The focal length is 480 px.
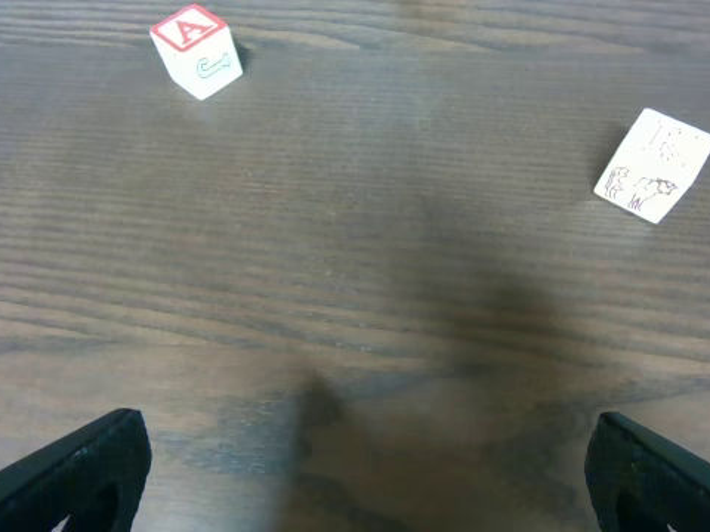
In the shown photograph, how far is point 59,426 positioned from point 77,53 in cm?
22.3

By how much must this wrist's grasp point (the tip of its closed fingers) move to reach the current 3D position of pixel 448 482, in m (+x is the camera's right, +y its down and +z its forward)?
(0.032, 0.041, 0.069)

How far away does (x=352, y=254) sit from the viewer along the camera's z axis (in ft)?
0.687

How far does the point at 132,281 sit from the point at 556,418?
0.181 meters

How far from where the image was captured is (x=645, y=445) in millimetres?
76

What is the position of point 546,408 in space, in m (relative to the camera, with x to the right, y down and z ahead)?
(0.070, 0.052, 0.173)

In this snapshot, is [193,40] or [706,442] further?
[193,40]

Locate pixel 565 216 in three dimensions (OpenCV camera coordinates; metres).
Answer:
(0.094, -0.022, 0.212)

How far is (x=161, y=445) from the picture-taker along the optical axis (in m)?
0.176

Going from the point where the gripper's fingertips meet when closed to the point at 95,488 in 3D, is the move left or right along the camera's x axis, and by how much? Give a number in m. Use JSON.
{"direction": "left", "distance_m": 0.044}

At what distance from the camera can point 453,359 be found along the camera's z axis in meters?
0.184

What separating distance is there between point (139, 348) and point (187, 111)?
133 millimetres

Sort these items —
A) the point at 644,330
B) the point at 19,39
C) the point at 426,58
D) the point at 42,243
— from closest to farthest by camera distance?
the point at 644,330, the point at 42,243, the point at 426,58, the point at 19,39

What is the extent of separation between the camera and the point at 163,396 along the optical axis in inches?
7.27

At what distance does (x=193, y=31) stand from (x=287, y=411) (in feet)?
0.632

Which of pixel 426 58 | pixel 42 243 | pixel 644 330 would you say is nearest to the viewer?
pixel 644 330

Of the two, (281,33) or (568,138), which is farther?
(281,33)

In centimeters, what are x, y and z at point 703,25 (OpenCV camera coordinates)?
(19.8, -13.7, 26.7)

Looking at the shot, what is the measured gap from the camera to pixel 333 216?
0.220m

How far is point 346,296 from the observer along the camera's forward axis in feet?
0.656

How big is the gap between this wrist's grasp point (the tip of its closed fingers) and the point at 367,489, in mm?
82

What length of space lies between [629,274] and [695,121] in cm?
10.1

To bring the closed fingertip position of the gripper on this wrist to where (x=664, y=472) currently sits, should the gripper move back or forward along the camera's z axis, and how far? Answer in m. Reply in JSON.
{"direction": "back", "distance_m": 0.025}

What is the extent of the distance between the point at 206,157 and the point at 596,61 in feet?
0.707

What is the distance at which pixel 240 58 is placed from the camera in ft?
0.910

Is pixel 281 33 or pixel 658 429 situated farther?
pixel 281 33

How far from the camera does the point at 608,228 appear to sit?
0.682ft
